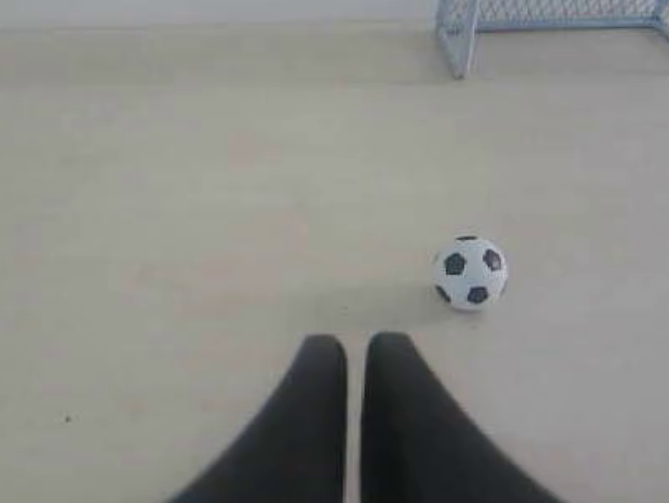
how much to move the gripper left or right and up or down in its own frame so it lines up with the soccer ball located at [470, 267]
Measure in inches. Move the gripper 2.0 inches right and 3.2 inches down.
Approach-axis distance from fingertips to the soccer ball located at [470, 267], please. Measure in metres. 0.241 metres from the fingertips.
